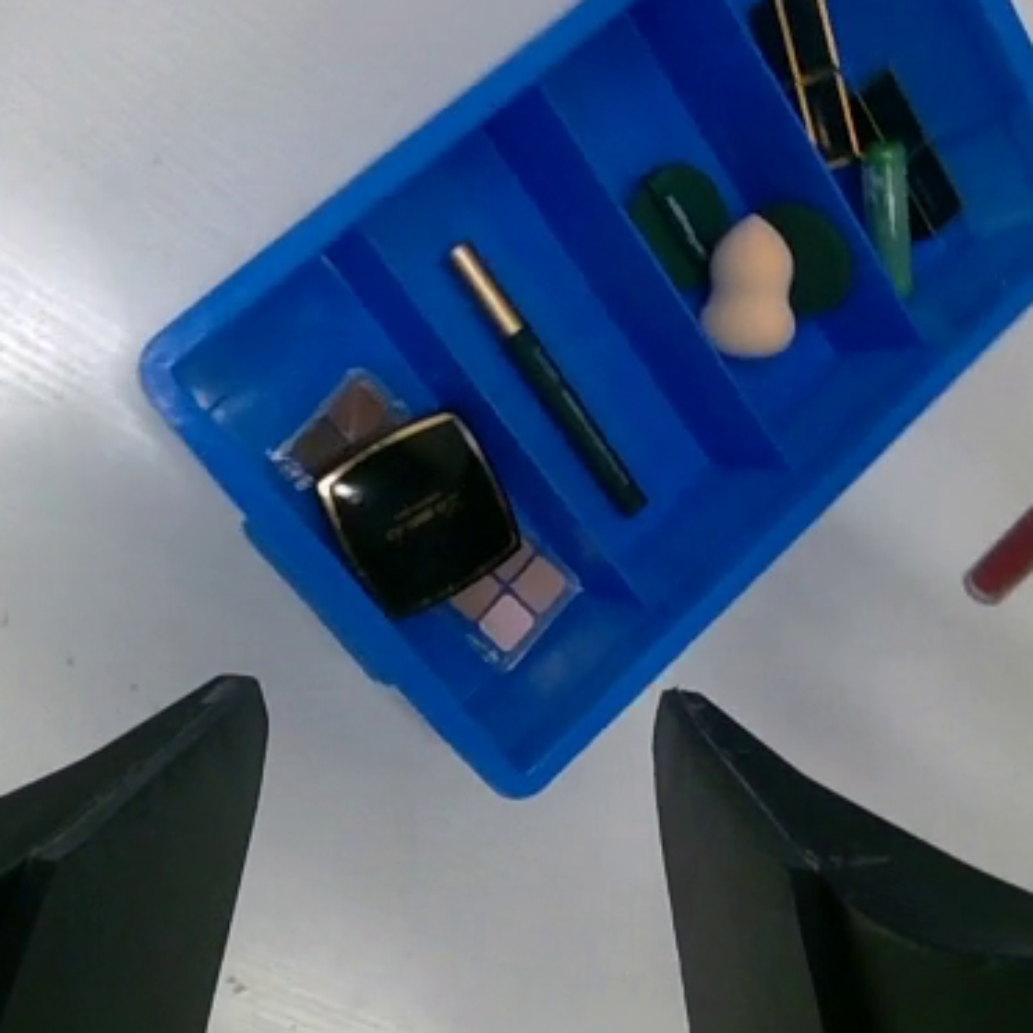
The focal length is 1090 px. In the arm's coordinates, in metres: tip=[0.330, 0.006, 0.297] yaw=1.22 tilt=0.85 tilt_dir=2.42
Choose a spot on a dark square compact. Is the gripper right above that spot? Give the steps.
Dark square compact: at (414, 505)
Spot straight below the gripper: (195, 554)
Error right in the image ≈ 0.075 m
Error up in the image ≈ 0.019 m
Image right, in the arm's axes = (cos(yaw), sin(yaw)) = (cos(1.22), sin(1.22)) = (0.344, 0.939)
Image up, in the arm's axes = (-sin(yaw), cos(yaw)) = (-0.939, 0.344)
Move = error right × image right + error up × image up = 0.075 × (0.344, 0.939) + 0.019 × (-0.939, 0.344) = (0.008, 0.077) m
New position = tip + move = (0.330, 0.006) + (0.008, 0.077) = (0.338, 0.083) m
Distance to move = √(0.008² + 0.077²) = 0.077 m
Lined up (within 0.02 m)? 0.077 ≥ 0.02, so no
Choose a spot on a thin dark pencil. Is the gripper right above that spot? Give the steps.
Thin dark pencil: at (546, 380)
Spot straight below the gripper: (195, 554)
Error right in the image ≈ 0.135 m
Error up in the image ≈ 0.068 m
Image right, in the arm's axes = (cos(yaw), sin(yaw)) = (cos(1.22), sin(1.22)) = (0.344, 0.939)
Image up, in the arm's axes = (-sin(yaw), cos(yaw)) = (-0.939, 0.344)
Move = error right × image right + error up × image up = 0.135 × (0.344, 0.939) + 0.068 × (-0.939, 0.344) = (-0.017, 0.150) m
New position = tip + move = (0.330, 0.006) + (-0.017, 0.150) = (0.313, 0.156) m
Distance to move = √((-0.017)² + 0.150²) = 0.151 m
Lined up (within 0.02 m)? 0.151 ≥ 0.02, so no
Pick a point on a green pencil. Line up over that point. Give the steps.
Green pencil: at (887, 209)
Spot straight below the gripper: (195, 554)
Error right in the image ≈ 0.289 m
Error up in the image ≈ 0.147 m
Image right, in the arm's axes = (cos(yaw), sin(yaw)) = (cos(1.22), sin(1.22)) = (0.344, 0.939)
Image up, in the arm's axes = (-sin(yaw), cos(yaw)) = (-0.939, 0.344)
Move = error right × image right + error up × image up = 0.289 × (0.344, 0.939) + 0.147 × (-0.939, 0.344) = (-0.039, 0.322) m
New position = tip + move = (0.330, 0.006) + (-0.039, 0.322) = (0.291, 0.328) m
Distance to move = √((-0.039)² + 0.322²) = 0.324 m
Lined up to begin with (within 0.02 m)? 0.324 ≥ 0.02, so no
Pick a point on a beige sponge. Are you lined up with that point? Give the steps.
Beige sponge: at (751, 292)
Spot straight below the gripper: (195, 554)
Error right in the image ≈ 0.215 m
Error up in the image ≈ 0.105 m
Image right, in the arm's axes = (cos(yaw), sin(yaw)) = (cos(1.22), sin(1.22)) = (0.344, 0.939)
Image up, in the arm's axes = (-sin(yaw), cos(yaw)) = (-0.939, 0.344)
Move = error right × image right + error up × image up = 0.215 × (0.344, 0.939) + 0.105 × (-0.939, 0.344) = (-0.025, 0.238) m
New position = tip + move = (0.330, 0.006) + (-0.025, 0.238) = (0.305, 0.244) m
Distance to move = √((-0.025)² + 0.238²) = 0.239 m
Lined up (within 0.02 m)? 0.239 ≥ 0.02, so no
